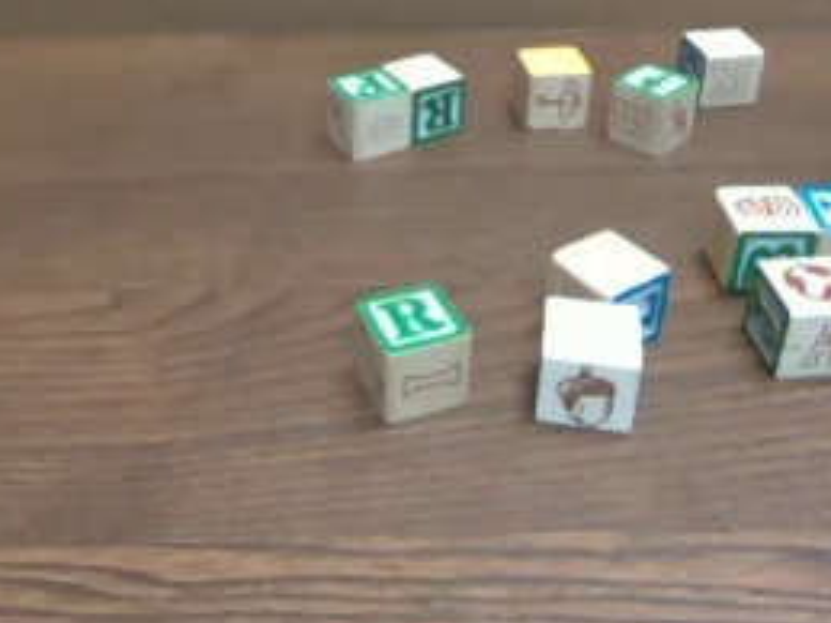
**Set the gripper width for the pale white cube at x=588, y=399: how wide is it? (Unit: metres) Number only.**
0.029

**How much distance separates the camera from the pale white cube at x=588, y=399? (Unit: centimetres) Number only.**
32.7

